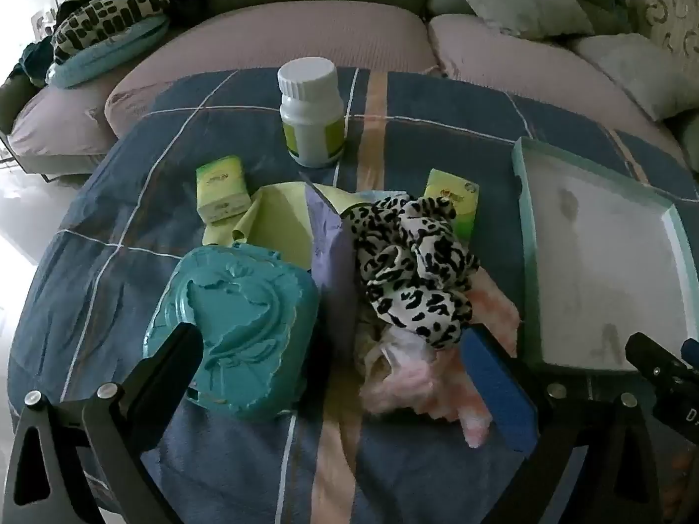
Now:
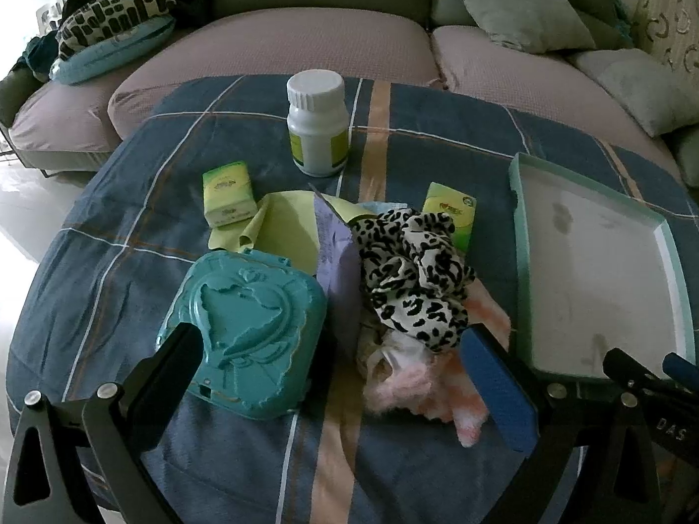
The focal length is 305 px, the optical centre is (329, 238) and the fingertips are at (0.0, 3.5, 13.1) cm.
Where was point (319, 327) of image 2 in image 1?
[311, 323]
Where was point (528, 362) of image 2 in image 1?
[533, 357]
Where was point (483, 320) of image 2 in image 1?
[487, 313]
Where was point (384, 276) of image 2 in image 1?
[380, 267]
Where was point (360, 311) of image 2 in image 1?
[356, 305]
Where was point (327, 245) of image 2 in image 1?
[319, 237]
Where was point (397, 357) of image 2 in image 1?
[396, 354]
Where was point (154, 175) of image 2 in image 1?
[148, 173]
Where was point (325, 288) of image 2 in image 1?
[318, 282]
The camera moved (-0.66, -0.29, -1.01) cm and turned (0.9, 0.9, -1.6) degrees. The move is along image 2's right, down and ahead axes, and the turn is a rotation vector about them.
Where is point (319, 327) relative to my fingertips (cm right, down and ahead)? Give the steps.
Match in image 1: (311, 323)
Lens distortion: small
With the camera's turn undone = (311, 323) rotated by (-0.9, -0.9, 1.6) degrees = (304, 328)
Shift in x = 304 - 319 = -15 px
Pixels from centre = 304 - 329 = -25 px
Depth = (focal length · move right - pixels from centre · move ahead) / shift = (305 · (-0.66) - (-25) · (-1.01)) / (-15) = (-201.3 - 25.25) / (-15) = -226.55 / (-15) = 15.1 cm
Right of the camera = (x - centre x) · depth / focal length = (319 - 329) · 15.1 / 305 = -0.5 cm
Down from the camera = (y - centre y) · depth / focal length = (327 - 238) · 15.1 / 305 = 4.4 cm
From the fingertips = (right, down, depth) - fingertips = (-0.5, 4.4, 15.1) - (0.0, 3.5, 13.1) = (-0.5, 0.9, 2.0) cm
Between the fingers? no
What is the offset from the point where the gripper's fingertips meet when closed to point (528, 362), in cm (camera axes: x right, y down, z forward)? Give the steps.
Match in image 1: (533, 357)
Lens distortion: too large to triangulate
Depth by eye ≈ 16.6 cm
Right of the camera ≈ 13.8 cm
Down from the camera ≈ 8.5 cm
From the fingertips = (right, down, depth) - fingertips = (13.8, 8.5, 16.6) - (0.0, 3.5, 13.1) = (13.8, 5.0, 3.5) cm
Between the fingers? no
